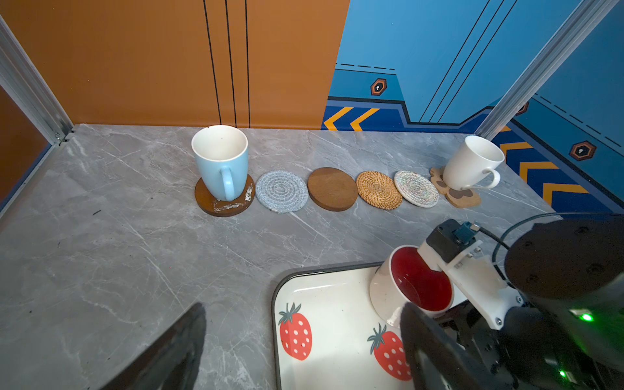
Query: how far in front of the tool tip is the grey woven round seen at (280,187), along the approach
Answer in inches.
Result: The grey woven round seen at (280,187): 13 in.
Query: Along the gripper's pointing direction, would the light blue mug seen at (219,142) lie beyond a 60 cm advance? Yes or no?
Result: No.
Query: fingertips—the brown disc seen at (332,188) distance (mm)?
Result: My estimate: 378 mm.
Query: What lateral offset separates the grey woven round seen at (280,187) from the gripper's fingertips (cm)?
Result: 4 cm left.
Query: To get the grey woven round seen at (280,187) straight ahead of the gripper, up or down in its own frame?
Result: It's down in the gripper's frame.
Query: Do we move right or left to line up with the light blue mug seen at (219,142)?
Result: Left, I think.
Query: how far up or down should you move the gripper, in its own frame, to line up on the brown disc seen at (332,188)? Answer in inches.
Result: Move the gripper 5 in down.
